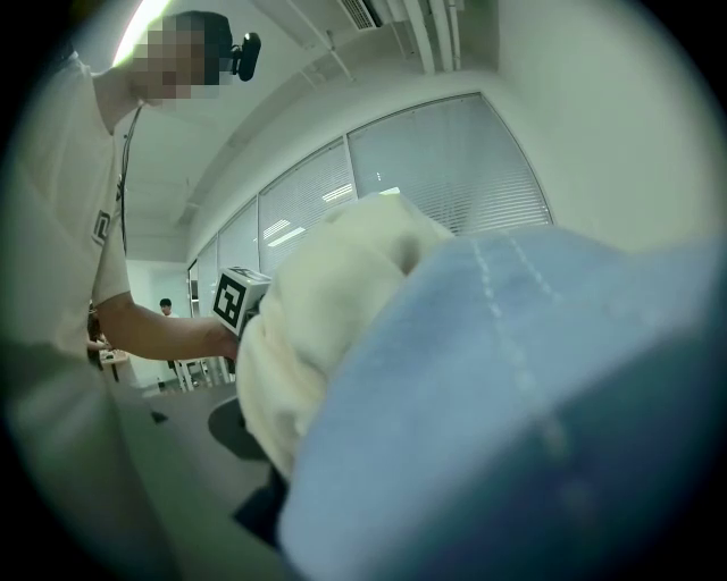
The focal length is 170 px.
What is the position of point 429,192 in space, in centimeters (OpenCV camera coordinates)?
(37.3, -56.9, 89.5)

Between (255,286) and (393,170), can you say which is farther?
(393,170)

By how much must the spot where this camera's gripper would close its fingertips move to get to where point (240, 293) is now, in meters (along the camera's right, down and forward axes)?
(-0.137, -0.048, 0.064)

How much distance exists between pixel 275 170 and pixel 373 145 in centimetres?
105.8

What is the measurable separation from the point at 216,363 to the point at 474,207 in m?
3.063

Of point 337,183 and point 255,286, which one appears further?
point 337,183

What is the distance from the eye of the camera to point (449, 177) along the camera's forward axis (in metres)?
0.845

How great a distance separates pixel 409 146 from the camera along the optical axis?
0.921 metres

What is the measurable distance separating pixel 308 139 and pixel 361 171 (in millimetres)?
789

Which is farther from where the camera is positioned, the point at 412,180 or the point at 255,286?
the point at 412,180

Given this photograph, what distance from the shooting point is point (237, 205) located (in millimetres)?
1699

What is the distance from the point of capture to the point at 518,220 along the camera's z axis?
72.9cm

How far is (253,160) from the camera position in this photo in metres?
1.602

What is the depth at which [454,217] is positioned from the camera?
2.794ft

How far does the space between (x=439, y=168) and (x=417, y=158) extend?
160 millimetres

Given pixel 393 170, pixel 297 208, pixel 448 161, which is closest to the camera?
pixel 448 161

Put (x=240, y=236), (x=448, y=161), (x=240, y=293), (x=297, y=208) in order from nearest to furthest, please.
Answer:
1. (x=240, y=293)
2. (x=448, y=161)
3. (x=297, y=208)
4. (x=240, y=236)

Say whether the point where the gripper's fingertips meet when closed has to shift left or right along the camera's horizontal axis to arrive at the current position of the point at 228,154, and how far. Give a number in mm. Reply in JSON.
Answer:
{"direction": "left", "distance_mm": 2108}

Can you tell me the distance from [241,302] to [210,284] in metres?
2.901

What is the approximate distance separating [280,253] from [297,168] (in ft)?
2.649

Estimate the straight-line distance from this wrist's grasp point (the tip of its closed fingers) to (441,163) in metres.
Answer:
1.198

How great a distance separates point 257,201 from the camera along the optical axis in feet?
4.961

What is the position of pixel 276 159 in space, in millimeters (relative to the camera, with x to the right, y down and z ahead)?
(-937, -1357, 1416)

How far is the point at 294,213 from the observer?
1.304 m

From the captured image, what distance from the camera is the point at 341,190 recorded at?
112.2cm

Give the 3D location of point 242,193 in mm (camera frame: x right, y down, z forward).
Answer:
(-1514, -1172, 1667)
